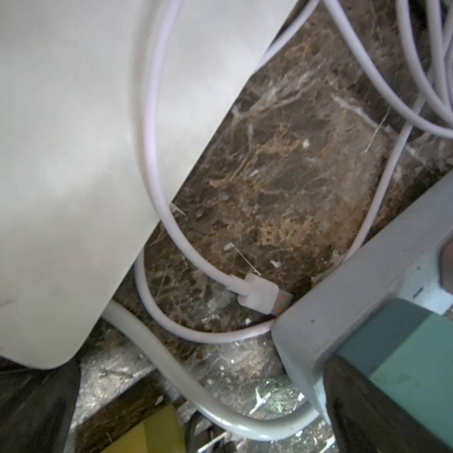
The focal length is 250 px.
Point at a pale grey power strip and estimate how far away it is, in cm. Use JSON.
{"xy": [393, 268], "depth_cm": 10.8}
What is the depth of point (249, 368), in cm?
12.5
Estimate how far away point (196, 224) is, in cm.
10.9
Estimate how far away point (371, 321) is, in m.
0.095
